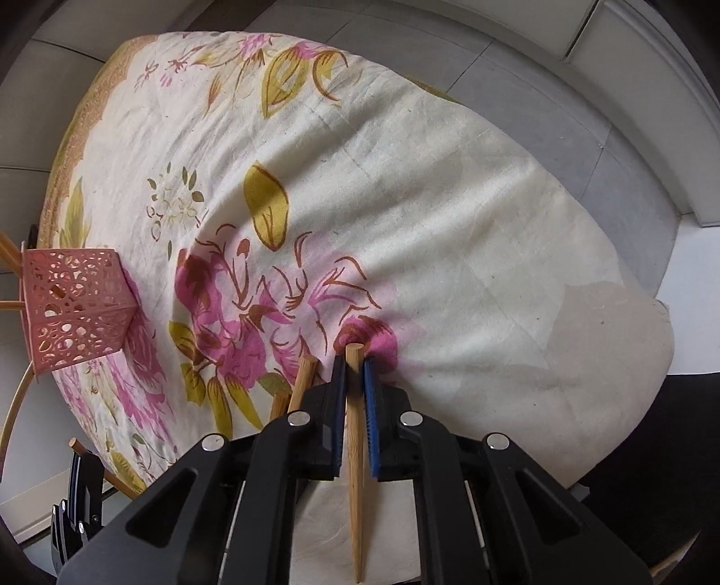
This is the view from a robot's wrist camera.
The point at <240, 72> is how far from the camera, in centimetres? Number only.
12.9
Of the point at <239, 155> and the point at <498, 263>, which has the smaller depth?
point at <498, 263>
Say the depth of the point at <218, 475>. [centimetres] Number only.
5.4
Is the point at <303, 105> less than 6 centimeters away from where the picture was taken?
no
